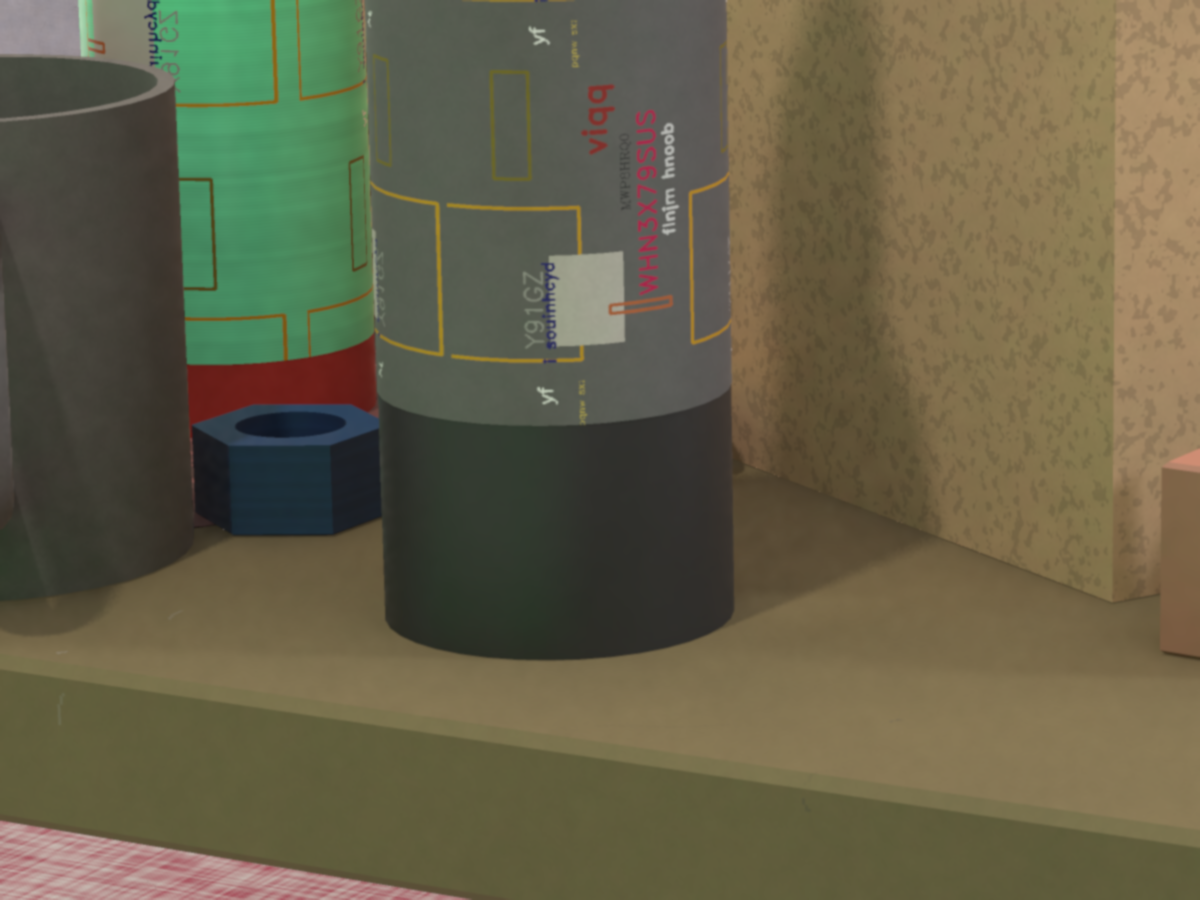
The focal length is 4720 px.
From the lens, the nut at [288, 469] is about 0.859 metres away.
Along the camera's viewing axis, the spot at [550, 13] is 0.756 metres out.
Along the camera's viewing axis, the spot at [771, 325] is 0.893 metres out.
The vector from the spot at [69, 815] to the nut at [288, 469] has a length of 0.095 metres.
The spot at [69, 815] appears at a camera distance of 0.790 metres.
